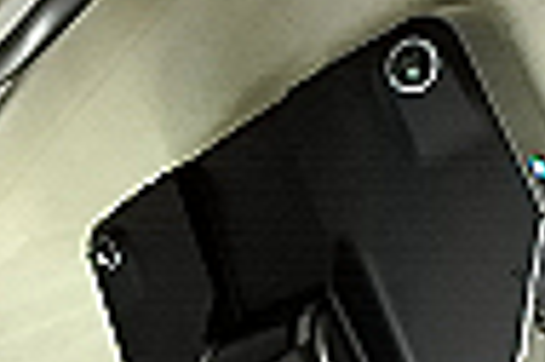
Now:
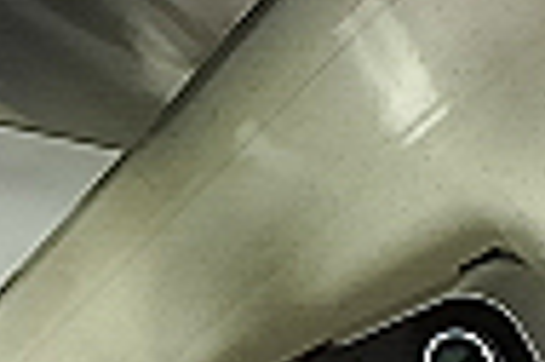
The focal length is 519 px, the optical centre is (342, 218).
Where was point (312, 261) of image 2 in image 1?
[302, 36]
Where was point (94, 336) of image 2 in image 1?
[109, 117]
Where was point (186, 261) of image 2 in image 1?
[187, 42]
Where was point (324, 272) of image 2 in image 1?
[312, 46]
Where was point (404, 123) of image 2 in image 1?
out of view
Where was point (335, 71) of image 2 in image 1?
out of view
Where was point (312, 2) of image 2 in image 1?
out of view
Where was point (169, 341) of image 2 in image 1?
[177, 117]
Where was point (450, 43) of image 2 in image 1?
out of view
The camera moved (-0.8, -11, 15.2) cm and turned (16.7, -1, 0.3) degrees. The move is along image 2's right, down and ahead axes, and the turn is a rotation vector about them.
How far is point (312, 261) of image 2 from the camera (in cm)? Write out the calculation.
In image 1: (302, 36)
Lens distortion: small
Corrected for the turn = (302, 36) rotated by (-16.7, 1, -0.3) degrees = (313, 194)
Parallax in y = 194 − 261 = -67 px
Pixels from centre = 194 − 218 = -24 px
Depth = (focal length × move down − pixels from centre × move ahead) / parallax = (519 × (-11) − (-24) × 15.2) / (-67) = (-5709 − (-364.8)) / (-67) = -5344.2 / (-67) = 79.8 cm
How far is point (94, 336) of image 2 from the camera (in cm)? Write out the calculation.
In image 1: (109, 117)
Lens distortion: small
Corrected for the turn = (109, 117) rotated by (-16.7, 1, -0.3) degrees = (123, 271)
Parallax in y = 271 − 336 = -65 px
Pixels from centre = 271 − 218 = 53 px
Depth = (focal length × move down − pixels from centre × move ahead) / parallax = (519 × (-11) − 53 × 15.2) / (-65) = (-5709 − 805.6) / (-65) = -6514.6 / (-65) = 100.2 cm
